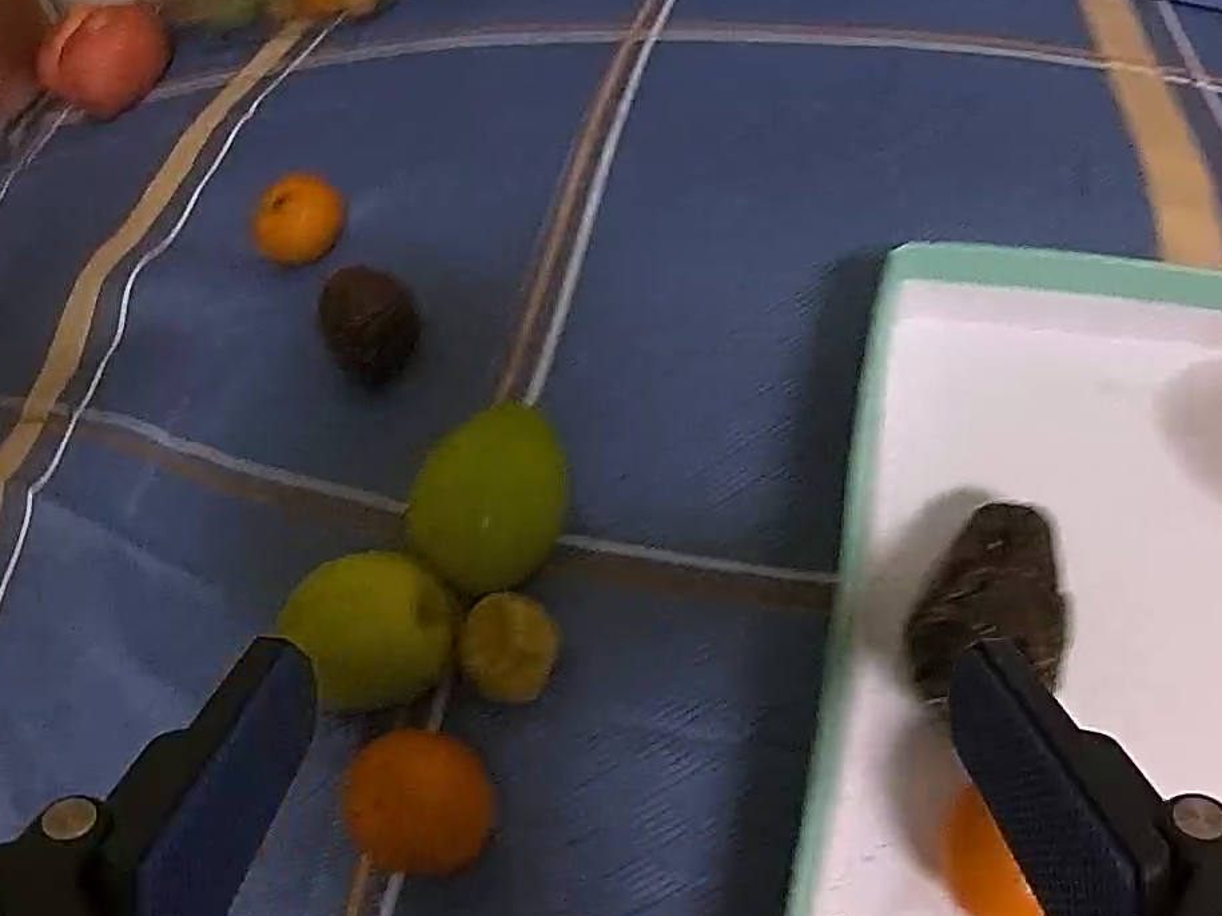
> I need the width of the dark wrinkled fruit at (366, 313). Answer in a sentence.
The dark wrinkled fruit at (366, 313) is roughly 3.1 cm across.
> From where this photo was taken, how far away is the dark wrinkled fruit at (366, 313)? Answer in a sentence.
The camera sees the dark wrinkled fruit at (366, 313) at a depth of 23.8 cm.
